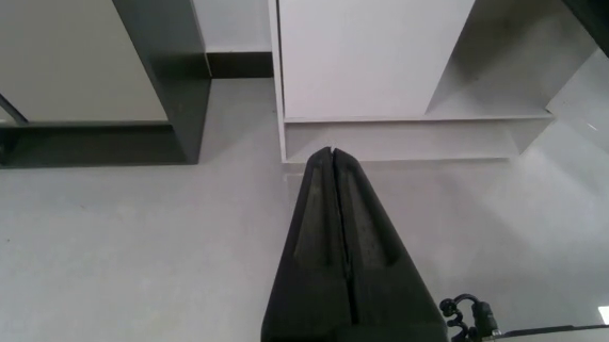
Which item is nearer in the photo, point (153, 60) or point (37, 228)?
point (153, 60)

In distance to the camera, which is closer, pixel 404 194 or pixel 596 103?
pixel 596 103

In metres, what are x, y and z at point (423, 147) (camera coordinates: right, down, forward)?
(0.232, -0.045, 0.676)

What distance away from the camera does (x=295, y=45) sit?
453 millimetres

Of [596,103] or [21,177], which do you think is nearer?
[596,103]

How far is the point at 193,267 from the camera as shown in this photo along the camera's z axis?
0.575 meters

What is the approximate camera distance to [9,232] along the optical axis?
1.964 feet

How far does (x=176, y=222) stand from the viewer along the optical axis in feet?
2.020

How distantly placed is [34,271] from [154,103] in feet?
1.138

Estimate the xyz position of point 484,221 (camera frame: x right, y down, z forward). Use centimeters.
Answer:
(32.7, 9.1, 62.8)

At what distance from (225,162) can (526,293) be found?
574mm

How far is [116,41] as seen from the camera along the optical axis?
0.437m

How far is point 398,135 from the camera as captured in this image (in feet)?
2.252

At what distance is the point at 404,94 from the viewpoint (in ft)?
1.743

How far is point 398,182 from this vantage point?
0.666 metres

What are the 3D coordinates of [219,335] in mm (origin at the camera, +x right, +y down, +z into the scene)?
(-130, 250, 524)

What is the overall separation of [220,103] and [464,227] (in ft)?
1.809

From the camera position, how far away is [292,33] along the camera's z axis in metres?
0.438

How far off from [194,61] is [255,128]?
0.174m

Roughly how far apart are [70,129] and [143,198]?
0.217 m

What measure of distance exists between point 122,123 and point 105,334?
1.076ft
